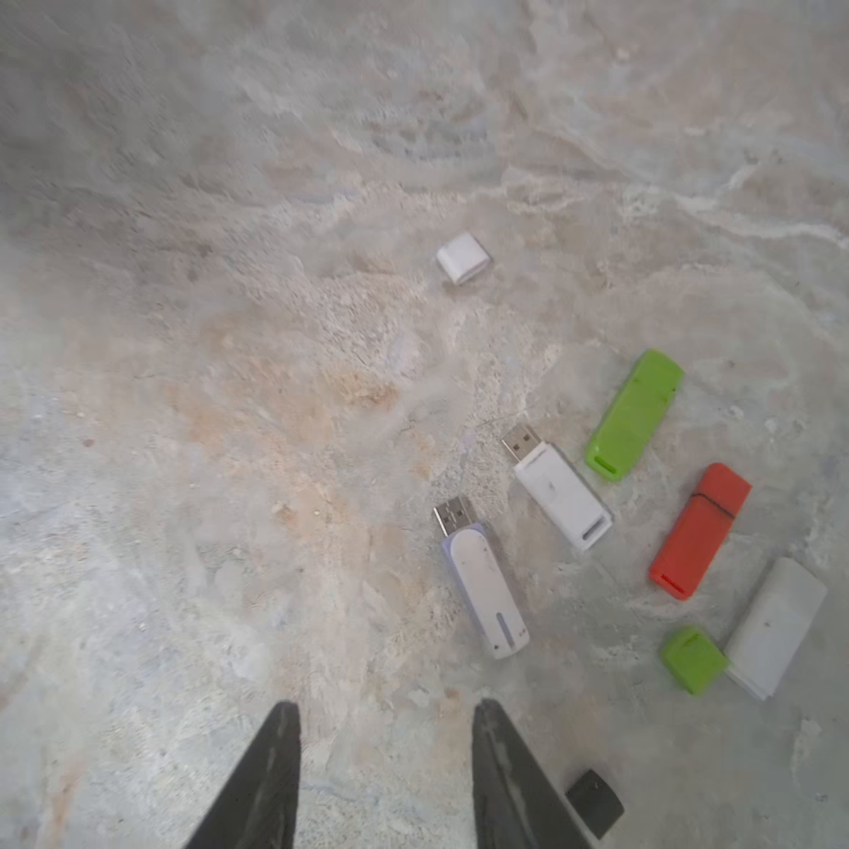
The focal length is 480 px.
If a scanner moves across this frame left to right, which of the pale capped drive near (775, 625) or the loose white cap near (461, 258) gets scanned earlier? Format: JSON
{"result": "the loose white cap"}
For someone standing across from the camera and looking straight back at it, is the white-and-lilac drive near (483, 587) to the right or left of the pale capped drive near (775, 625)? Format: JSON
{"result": "right"}
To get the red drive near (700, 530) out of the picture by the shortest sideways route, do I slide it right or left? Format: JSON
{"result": "right"}
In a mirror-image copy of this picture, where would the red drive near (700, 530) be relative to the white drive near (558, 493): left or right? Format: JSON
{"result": "left"}
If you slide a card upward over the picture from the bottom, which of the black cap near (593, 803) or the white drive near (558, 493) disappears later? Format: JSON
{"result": "the white drive"}
